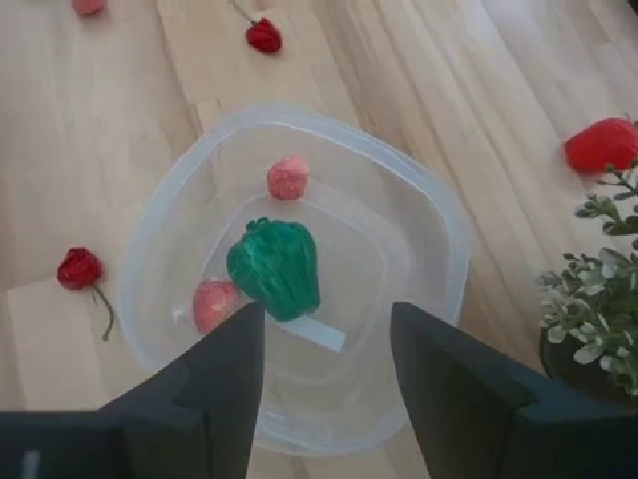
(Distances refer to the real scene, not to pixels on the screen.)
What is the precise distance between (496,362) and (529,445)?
19mm

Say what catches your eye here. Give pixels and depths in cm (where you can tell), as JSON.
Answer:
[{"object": "green pepper", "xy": [273, 269], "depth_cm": 22.0}, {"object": "clear round tupperware", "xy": [420, 220]}]

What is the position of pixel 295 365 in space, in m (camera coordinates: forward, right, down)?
(0.254, -0.014, 0.074)

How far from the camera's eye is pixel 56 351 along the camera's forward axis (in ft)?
0.77

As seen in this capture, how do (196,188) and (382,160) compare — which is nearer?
(382,160)

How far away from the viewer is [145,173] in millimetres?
274

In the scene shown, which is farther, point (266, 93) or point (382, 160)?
point (266, 93)

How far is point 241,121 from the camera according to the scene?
0.30 m

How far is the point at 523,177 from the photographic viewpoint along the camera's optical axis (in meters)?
0.32

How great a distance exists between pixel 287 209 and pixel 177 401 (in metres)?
0.23

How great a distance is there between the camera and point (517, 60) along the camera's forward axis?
35.2 centimetres

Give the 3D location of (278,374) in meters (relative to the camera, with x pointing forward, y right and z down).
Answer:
(0.251, -0.024, 0.079)

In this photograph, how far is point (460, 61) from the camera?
0.34 metres

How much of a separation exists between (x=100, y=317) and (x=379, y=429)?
0.17 m

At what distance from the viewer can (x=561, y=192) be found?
0.32 m

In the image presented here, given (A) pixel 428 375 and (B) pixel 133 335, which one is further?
(B) pixel 133 335

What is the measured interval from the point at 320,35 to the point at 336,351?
9.11 inches

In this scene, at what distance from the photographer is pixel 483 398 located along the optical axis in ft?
0.22
